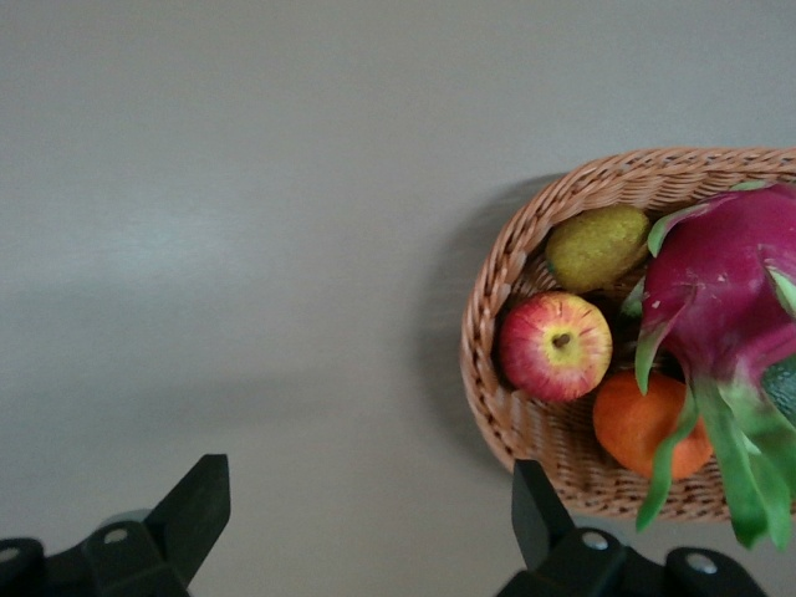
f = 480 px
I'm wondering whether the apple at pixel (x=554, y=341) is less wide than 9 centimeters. Yes.
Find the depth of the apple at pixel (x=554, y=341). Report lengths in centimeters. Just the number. 30.4
